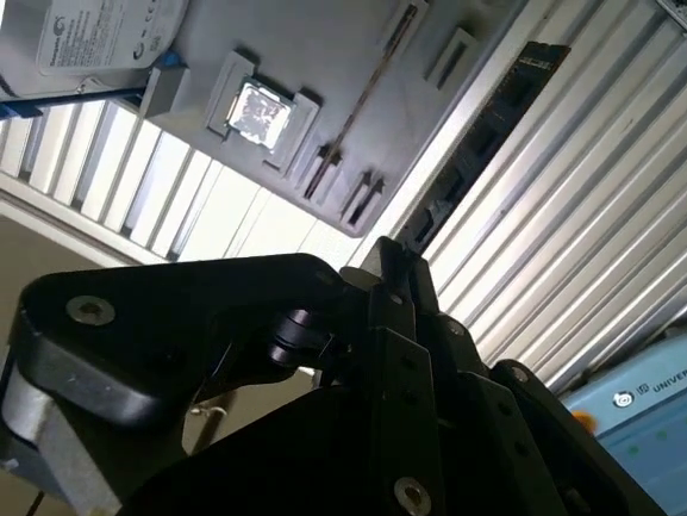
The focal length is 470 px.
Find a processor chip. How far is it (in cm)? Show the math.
Location: (260, 113)
Edges: (235, 101), (285, 128)
Span in pixels = √((285 − 235)² + (128 − 101)²) = 57 px
True span ≈ 3.5 cm
Depth = focal length × true span / span in pixels = 470 × 3.5 / 57 = 28.9 cm
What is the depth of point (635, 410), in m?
0.396
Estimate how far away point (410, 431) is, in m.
0.073
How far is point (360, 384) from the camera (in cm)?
8.8
